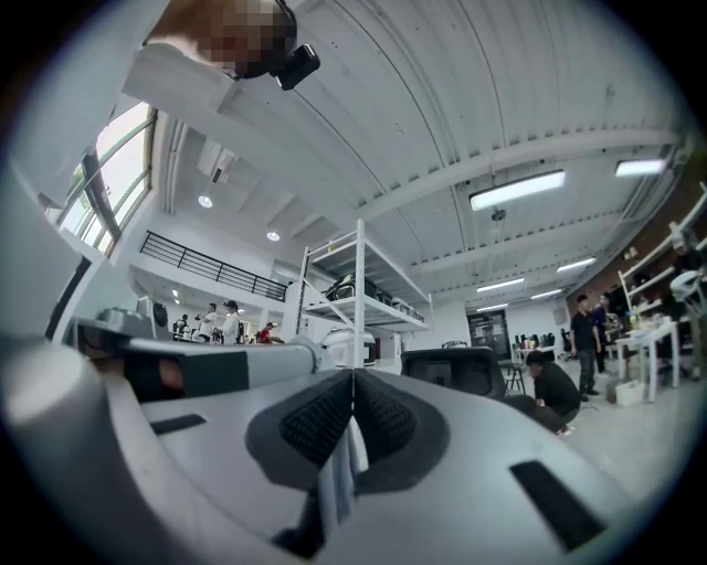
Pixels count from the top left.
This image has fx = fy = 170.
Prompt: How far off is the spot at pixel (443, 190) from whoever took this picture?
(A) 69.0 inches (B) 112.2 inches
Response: (A)

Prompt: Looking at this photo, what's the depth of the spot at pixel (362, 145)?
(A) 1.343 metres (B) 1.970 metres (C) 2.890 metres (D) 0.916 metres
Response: (A)

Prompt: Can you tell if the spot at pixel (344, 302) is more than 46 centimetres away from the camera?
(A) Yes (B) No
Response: (A)

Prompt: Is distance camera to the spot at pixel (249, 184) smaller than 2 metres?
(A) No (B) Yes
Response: (A)

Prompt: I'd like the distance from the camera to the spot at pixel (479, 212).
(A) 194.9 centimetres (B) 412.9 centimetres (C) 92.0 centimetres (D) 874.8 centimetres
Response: (A)

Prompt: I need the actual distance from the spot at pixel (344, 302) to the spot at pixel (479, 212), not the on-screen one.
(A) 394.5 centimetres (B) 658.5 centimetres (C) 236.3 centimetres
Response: (C)

